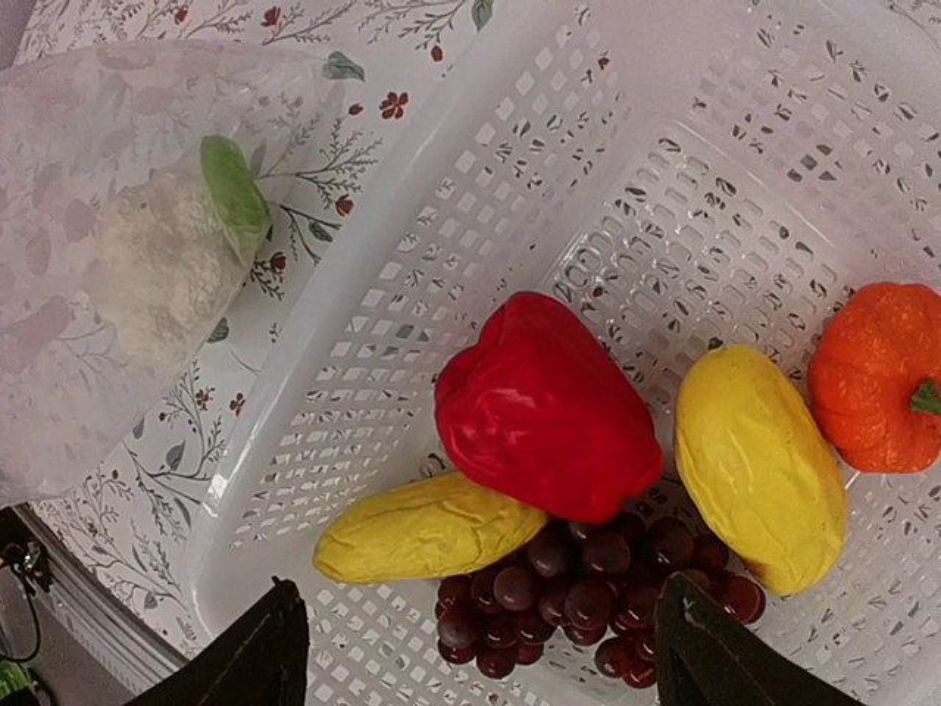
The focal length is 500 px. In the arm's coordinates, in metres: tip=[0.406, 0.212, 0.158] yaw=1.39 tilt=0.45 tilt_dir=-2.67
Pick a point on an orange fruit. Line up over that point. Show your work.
Orange fruit: pixel (878, 375)
Spot straight below the gripper: (543, 477)
Offset right in the image ≈ 0.128 m
Offset up in the image ≈ 0.036 m
Image right, in the arm's axes = (cos(yaw), sin(yaw)) = (cos(1.39), sin(1.39)) = (0.180, 0.984)
Image up, in the arm's axes = (-sin(yaw), cos(yaw)) = (-0.984, 0.180)
Move = offset right · image right + offset up · image up = 0.128 · (0.180, 0.984) + 0.036 · (-0.984, 0.180) = (-0.012, 0.132) m
Goal = tip + move = (0.406, 0.212) + (-0.012, 0.132) = (0.394, 0.344) m
Length of the move = √((-0.012)² + 0.132²) = 0.133 m
Lined up to begin with (within 0.02 m)? 0.133 ≥ 0.02, so no
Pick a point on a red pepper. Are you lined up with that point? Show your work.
Red pepper: pixel (544, 405)
Spot straight below the gripper: (543, 477)
Offset right in the image ≈ 0.002 m
Offset up in the image ≈ 0.028 m
Image right, in the arm's axes = (cos(yaw), sin(yaw)) = (cos(1.39), sin(1.39)) = (0.180, 0.984)
Image up, in the arm's axes = (-sin(yaw), cos(yaw)) = (-0.984, 0.180)
Move = offset right · image right + offset up · image up = 0.002 · (0.180, 0.984) + 0.028 · (-0.984, 0.180) = (-0.027, 0.007) m
Goal = tip + move = (0.406, 0.212) + (-0.027, 0.007) = (0.379, 0.219) m
Length of the move = √((-0.027)² + 0.007²) = 0.028 m
Lined up (within 0.02 m)? 0.028 ≥ 0.02, so no
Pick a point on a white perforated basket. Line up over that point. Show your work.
White perforated basket: pixel (441, 250)
Spot straight below the gripper: (543, 477)
Offset right in the image ≈ -0.032 m
Offset up in the image ≈ 0.080 m
Image right, in the arm's axes = (cos(yaw), sin(yaw)) = (cos(1.39), sin(1.39)) = (0.180, 0.984)
Image up, in the arm's axes = (-sin(yaw), cos(yaw)) = (-0.984, 0.180)
Move = offset right · image right + offset up · image up = -0.032 · (0.180, 0.984) + 0.080 · (-0.984, 0.180) = (-0.084, -0.017) m
Goal = tip + move = (0.406, 0.212) + (-0.084, -0.017) = (0.322, 0.195) m
Length of the move = √((-0.084)² + (-0.017)²) = 0.086 m
Lined up to begin with (within 0.02 m)? 0.086 ≥ 0.02, so no
